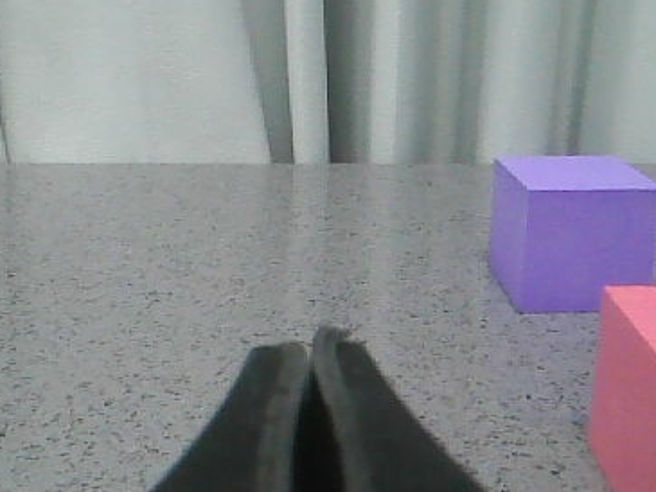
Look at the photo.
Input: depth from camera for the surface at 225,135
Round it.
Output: About 0.66 m.
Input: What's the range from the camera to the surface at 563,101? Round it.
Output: About 0.70 m.
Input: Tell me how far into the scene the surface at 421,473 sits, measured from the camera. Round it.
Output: About 0.08 m.
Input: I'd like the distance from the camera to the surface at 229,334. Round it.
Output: About 0.39 m.
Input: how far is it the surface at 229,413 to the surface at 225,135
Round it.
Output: About 0.58 m.
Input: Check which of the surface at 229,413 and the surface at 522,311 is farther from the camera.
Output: The surface at 522,311.
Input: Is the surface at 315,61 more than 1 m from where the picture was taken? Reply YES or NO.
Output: NO.
